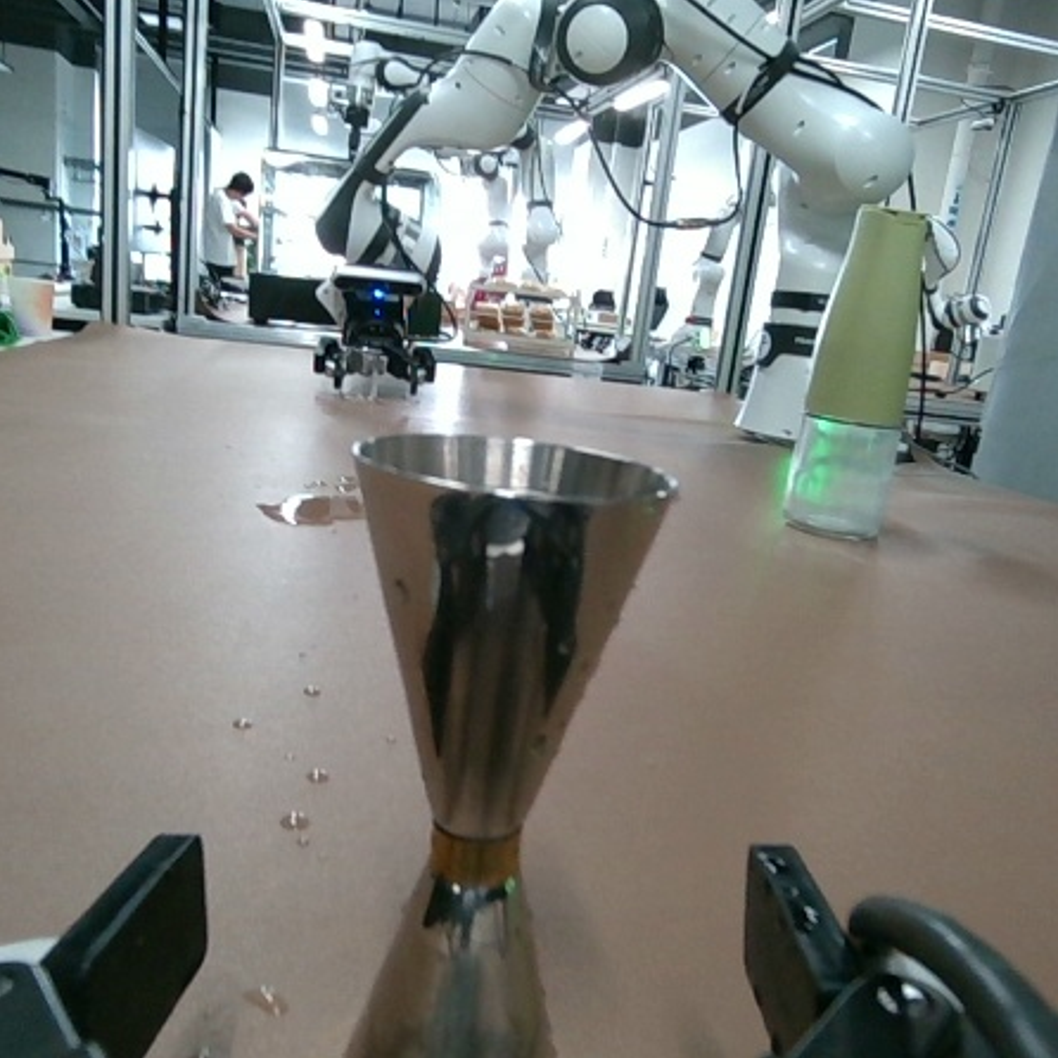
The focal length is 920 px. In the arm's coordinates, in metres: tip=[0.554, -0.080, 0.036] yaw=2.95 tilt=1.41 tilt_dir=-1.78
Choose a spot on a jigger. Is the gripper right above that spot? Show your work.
Jigger: at (506, 648)
Where the gripper would land: (476, 886)
Gap right in the picture ~ 0.002 m
Gap up in the picture ~ -0.021 m (as if seen from straight overhead; perspective puts the point's pixel above the landing spot)
Picture right, in the arm's axes = (cos(yaw), sin(yaw)) = (cos(2.95), sin(2.95)) = (-0.982, 0.190)
Picture up, in the arm's axes = (-sin(yaw), cos(yaw)) = (-0.190, -0.982)
Move = gap right * picture right + gap up * picture up = 0.002 * (-0.982, 0.190) + (-0.021) * (-0.190, -0.982) = (0.002, 0.021) m
Target = tip + move = (0.554, -0.080) + (0.002, 0.021) = (0.556, -0.059) m
Length of the move = sqrt(0.002**2 + 0.021**2) = 0.021 m
Lined up (within 0.02 m)? 0.021 >= 0.02, so no
